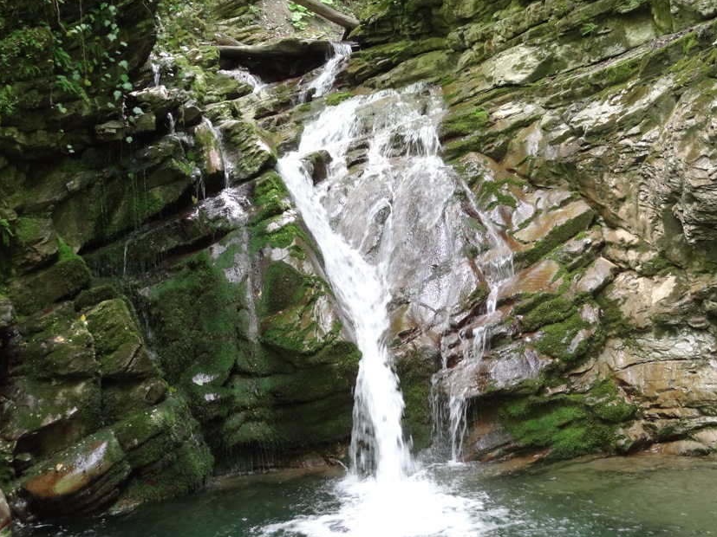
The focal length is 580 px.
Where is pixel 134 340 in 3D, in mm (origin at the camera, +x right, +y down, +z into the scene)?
(-2761, 896, 7226)

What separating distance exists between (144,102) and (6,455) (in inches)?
194

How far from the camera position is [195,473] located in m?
7.08

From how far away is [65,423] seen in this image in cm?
652

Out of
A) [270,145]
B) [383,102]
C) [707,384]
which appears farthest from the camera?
[383,102]

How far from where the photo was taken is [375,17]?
46.3ft

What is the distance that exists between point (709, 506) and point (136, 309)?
23.1 ft

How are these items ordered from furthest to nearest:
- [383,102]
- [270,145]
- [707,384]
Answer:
[383,102] > [270,145] > [707,384]

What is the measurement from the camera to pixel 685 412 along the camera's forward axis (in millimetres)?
6782

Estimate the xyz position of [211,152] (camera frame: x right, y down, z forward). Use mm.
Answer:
(-2281, -1817, 9118)

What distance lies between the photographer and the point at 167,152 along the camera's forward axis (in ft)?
28.0

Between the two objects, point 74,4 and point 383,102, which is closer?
point 74,4

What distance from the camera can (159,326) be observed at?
7941mm

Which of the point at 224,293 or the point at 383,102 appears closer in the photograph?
the point at 224,293

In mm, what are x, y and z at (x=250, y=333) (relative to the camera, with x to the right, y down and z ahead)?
(-1457, 890, 7901)

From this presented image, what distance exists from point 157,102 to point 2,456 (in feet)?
16.6

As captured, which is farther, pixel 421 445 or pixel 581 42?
pixel 581 42

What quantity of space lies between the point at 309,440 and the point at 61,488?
291 centimetres

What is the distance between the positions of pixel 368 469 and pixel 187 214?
175 inches

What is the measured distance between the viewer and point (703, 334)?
275 inches

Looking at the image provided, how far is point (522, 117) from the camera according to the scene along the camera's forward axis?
9813 millimetres

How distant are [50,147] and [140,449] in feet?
13.4

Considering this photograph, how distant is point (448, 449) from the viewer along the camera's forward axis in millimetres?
7344
